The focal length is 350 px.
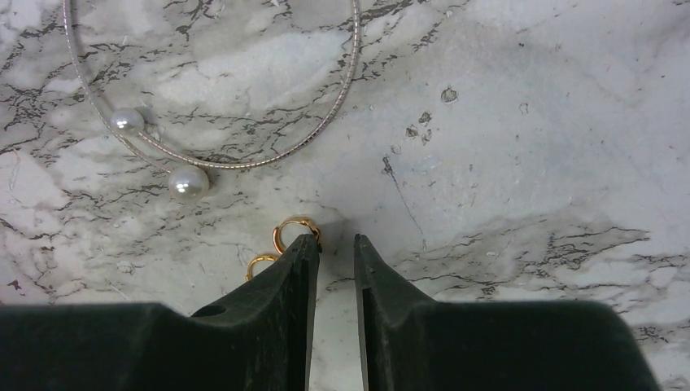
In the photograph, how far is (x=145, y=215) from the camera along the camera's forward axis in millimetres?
158

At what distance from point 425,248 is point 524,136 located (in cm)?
5.9

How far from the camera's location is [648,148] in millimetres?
133

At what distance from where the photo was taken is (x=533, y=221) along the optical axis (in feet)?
0.476

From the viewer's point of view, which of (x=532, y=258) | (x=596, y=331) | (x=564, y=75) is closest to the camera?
(x=596, y=331)

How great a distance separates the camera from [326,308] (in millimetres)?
165

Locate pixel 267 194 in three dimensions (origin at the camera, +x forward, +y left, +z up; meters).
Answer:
(0.150, 0.034, 0.001)

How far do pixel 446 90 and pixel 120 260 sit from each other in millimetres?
164

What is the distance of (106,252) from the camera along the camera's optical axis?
0.165 m

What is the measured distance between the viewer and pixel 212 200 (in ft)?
0.502

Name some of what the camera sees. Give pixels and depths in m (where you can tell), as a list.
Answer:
- thin silver bangle [189, 184]
- marble table [528, 121]: 0.133 m

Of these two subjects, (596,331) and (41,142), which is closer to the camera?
(596,331)

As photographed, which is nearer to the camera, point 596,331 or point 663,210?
point 596,331

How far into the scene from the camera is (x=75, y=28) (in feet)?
0.444

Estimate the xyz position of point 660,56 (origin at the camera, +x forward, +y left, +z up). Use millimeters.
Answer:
(123, -111, 50)

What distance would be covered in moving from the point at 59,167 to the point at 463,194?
0.175 metres

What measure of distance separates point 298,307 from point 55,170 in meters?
0.136

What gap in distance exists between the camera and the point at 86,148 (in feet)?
0.492
